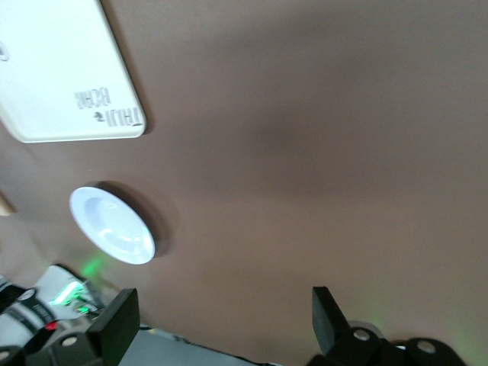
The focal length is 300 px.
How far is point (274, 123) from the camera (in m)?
0.396
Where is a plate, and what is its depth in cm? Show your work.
Pixel: (110, 224)
Edge pixels: (74, 190), (150, 259)
Span in pixels = √((150 - 74)² + (259 - 190)²) = 103 px
True span ≈ 21.7 cm
Depth = focal length · true span / span in pixels = 300 · 21.7 / 103 = 63.2 cm
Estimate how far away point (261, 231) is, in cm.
52.2
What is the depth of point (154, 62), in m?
0.415
